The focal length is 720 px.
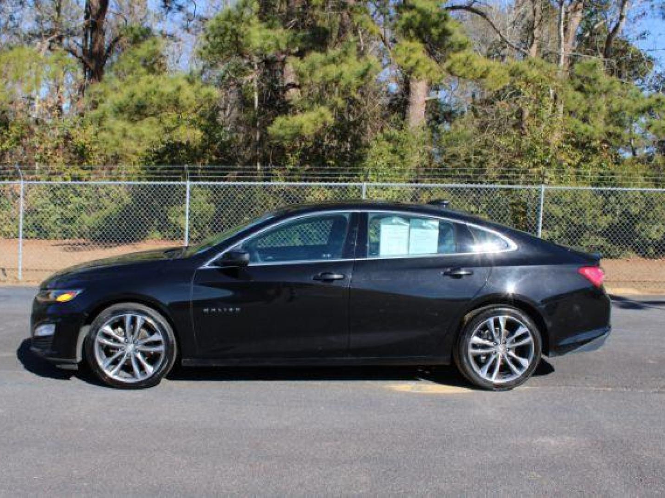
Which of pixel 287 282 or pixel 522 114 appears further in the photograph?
pixel 522 114

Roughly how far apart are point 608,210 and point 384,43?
239 inches

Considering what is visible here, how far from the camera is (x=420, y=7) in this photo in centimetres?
1463

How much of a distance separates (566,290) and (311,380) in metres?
2.26

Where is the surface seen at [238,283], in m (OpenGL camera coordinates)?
(-0.75, -0.28, -5.71)

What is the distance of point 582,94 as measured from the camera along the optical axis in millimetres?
16699

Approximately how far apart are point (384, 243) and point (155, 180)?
498 inches

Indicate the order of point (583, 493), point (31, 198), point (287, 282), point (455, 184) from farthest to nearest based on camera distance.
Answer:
point (31, 198), point (455, 184), point (287, 282), point (583, 493)

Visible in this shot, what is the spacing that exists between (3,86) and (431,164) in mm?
10590

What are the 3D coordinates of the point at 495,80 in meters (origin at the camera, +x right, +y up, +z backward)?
(3.38, 3.50, -14.94)

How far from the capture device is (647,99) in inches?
639

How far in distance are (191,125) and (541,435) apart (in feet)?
45.6

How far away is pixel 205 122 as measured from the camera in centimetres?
1757

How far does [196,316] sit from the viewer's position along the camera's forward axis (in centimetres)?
569

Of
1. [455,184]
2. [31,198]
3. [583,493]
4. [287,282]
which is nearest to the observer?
[583,493]

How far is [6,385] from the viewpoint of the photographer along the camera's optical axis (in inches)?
231

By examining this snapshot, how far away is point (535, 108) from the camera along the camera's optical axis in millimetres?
16419

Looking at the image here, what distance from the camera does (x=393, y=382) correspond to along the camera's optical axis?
20.2ft

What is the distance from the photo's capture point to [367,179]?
15.4 metres

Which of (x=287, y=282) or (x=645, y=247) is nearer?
(x=287, y=282)

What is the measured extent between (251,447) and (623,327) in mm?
5834

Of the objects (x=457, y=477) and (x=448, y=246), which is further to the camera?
(x=448, y=246)

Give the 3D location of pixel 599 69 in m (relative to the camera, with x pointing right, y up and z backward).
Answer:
(6.36, 4.27, -17.14)
